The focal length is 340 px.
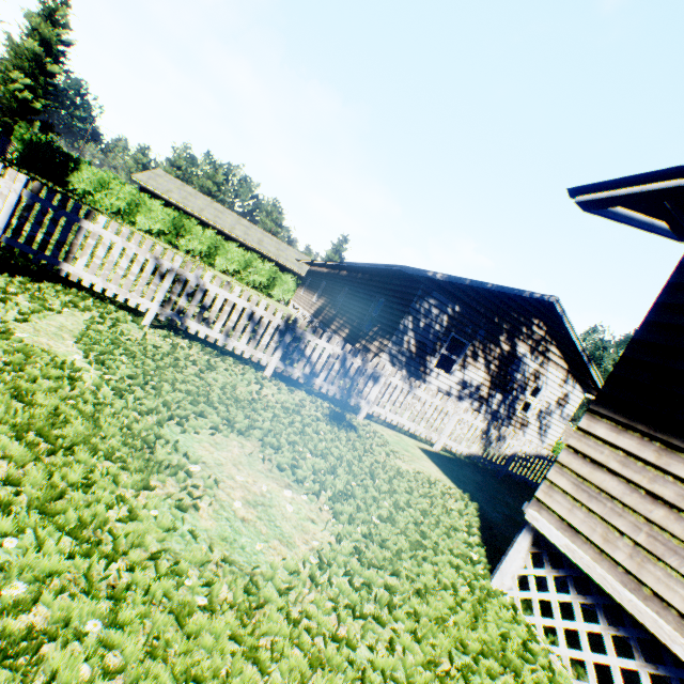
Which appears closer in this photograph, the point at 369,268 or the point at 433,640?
the point at 433,640

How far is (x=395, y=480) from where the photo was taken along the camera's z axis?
17.8 ft

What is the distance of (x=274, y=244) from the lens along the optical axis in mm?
36625

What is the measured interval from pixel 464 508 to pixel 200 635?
505cm

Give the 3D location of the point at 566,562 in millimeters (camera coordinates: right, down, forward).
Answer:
(2350, 2305, 3572)

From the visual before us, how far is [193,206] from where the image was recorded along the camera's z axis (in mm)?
31281

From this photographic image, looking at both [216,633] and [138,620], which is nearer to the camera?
[138,620]

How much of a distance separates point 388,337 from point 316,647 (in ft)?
35.4

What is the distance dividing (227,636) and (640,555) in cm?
351

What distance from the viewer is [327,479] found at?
432 centimetres

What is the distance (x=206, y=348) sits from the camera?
6746mm

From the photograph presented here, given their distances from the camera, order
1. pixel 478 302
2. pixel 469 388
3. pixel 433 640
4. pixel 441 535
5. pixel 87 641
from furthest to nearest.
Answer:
pixel 469 388 → pixel 478 302 → pixel 441 535 → pixel 433 640 → pixel 87 641

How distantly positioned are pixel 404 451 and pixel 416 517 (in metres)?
2.91

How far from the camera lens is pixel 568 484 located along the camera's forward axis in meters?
3.79

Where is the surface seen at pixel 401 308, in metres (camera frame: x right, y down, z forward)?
(2.20, -1.25, 12.69)

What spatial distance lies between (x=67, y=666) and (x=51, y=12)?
39.2 metres

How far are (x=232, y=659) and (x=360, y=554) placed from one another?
1687 mm

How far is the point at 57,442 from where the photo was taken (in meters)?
2.49

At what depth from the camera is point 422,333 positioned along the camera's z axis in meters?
12.6

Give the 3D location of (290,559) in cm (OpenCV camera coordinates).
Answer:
(-40, 170, 267)

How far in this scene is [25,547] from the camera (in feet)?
5.99

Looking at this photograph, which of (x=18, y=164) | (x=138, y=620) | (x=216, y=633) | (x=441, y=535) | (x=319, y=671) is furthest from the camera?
(x=18, y=164)

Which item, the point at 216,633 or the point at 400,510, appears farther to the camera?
the point at 400,510
